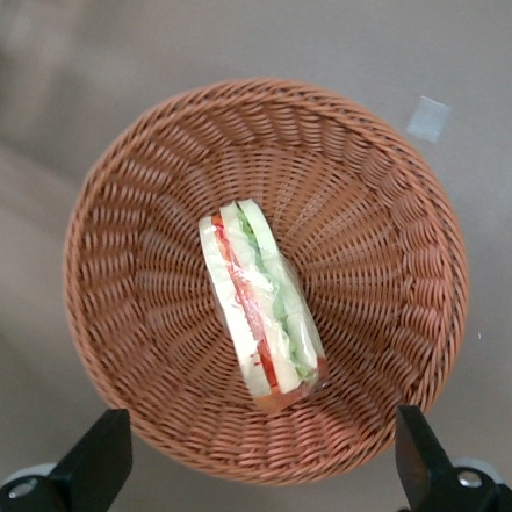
If the robot shifts sideways to the camera's right, does it go away from or toward the basket at 361,217?
toward
If this image were split down the middle into two tiles, which tile would lack the part of the basket at 361,217, left or right?
left
